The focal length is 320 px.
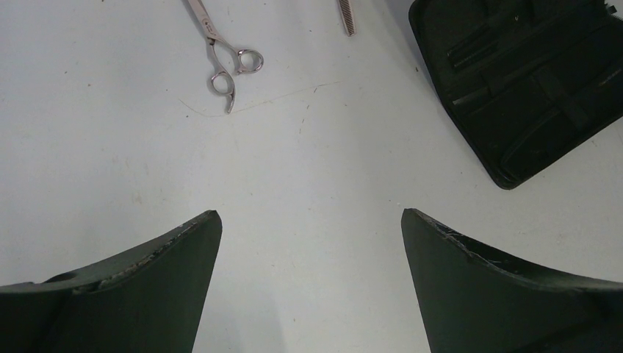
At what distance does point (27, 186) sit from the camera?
0.994 feet

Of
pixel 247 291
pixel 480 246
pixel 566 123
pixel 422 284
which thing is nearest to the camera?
pixel 480 246

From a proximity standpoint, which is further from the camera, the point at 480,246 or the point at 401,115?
the point at 401,115

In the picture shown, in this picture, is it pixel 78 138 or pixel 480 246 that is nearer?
pixel 480 246

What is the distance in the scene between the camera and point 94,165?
30.9 cm

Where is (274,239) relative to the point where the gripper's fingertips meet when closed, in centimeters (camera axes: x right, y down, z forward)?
(-3.7, 4.2, 15.9)

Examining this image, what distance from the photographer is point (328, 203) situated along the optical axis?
31.5cm

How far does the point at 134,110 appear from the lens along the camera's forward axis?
317 mm

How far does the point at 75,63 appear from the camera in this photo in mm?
320

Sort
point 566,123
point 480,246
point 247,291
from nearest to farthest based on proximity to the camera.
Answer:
point 480,246 → point 247,291 → point 566,123

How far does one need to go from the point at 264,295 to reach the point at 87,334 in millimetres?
253

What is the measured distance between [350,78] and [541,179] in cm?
22.6

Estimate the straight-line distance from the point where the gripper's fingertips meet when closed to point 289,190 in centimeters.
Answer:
16.7

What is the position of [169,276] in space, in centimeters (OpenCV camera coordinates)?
(-4.5, 3.1, 9.7)

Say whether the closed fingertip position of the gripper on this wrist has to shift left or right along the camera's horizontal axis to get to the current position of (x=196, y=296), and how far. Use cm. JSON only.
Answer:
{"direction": "left", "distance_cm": 4.3}

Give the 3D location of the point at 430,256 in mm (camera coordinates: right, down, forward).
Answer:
(42, 29, 114)

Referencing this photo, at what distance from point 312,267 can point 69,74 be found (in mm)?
313

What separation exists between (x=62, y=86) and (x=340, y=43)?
28.8 centimetres

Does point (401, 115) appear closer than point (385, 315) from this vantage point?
No

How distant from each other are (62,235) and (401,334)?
13.32 inches

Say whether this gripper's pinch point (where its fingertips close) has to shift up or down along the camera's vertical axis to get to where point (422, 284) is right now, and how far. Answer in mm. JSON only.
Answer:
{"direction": "down", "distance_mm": 23}

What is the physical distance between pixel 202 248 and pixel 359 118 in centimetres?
23.9

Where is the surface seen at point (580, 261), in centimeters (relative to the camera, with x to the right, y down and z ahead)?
(27.1, 8.6, 31.8)

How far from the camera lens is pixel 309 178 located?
31.7 cm

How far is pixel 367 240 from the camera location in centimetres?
31.2

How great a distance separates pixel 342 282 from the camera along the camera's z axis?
0.307m

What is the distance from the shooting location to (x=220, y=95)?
0.323m
